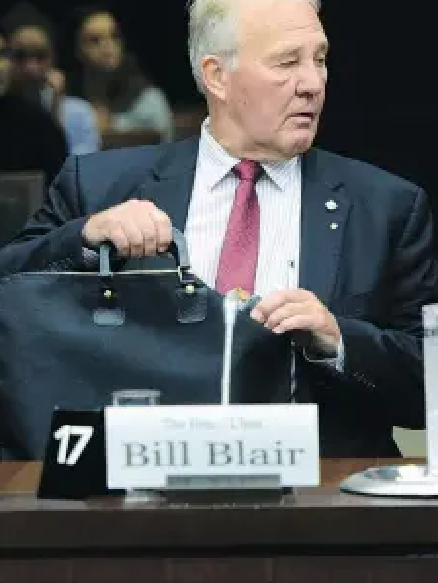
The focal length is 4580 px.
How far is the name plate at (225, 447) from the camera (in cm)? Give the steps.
Edge pixels: (104, 448), (318, 445)
Real size across the line of sight ≈ 25.2 cm
Apparent size = √((318 − 104)² + (448 − 445)²) = 214 px
Distance from the camera = focal length × real size / apparent size = 4580 × 25.2 / 214 = 539.3 cm
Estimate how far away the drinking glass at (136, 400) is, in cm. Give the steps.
Edge pixels: (137, 389), (136, 503)
Real size across the line of sight ≈ 14.1 cm
Apparent size = √((137 − 136)² + (503 − 389)²) = 114 px
Distance from the camera = focal length × real size / apparent size = 4580 × 14.1 / 114 = 566.5 cm
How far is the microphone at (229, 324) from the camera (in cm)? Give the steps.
Edge pixels: (234, 290), (221, 403)
Real size across the line of sight ≈ 14.5 cm
Apparent size = √((234 − 221)² + (403 − 290)²) = 114 px
Distance from the camera = focal length × real size / apparent size = 4580 × 14.5 / 114 = 582.5 cm
